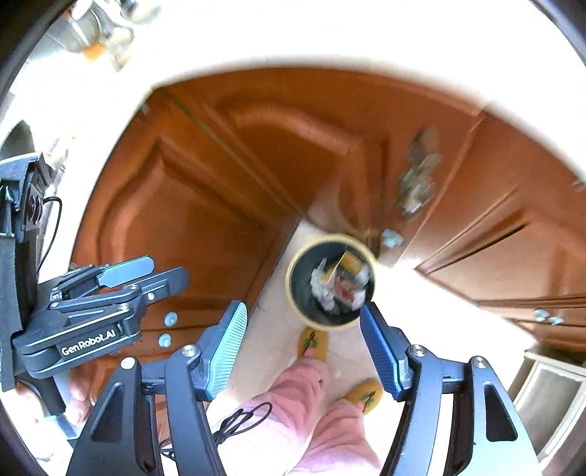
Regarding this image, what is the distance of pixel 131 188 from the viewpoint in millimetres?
269

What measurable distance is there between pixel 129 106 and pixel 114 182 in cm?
10.9

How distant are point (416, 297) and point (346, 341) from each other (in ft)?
0.908

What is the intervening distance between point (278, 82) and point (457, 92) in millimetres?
162

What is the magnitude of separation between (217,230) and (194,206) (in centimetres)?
10.4

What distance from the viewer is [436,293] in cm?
66.4

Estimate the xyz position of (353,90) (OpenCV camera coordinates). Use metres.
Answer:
(0.046, -0.136, 0.154)

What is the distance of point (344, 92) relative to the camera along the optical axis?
16.3 centimetres

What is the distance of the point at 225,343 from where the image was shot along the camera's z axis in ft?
0.291

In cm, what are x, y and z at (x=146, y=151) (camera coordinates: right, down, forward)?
(-22.5, -15.2, 26.3)

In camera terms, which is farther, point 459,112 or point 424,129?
point 424,129

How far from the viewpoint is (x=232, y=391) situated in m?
0.825

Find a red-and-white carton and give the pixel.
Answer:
[338, 289]

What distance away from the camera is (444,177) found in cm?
20.0

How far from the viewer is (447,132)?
142 mm

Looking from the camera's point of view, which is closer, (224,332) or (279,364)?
(224,332)

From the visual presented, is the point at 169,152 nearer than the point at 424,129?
No

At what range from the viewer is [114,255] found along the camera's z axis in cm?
28.1
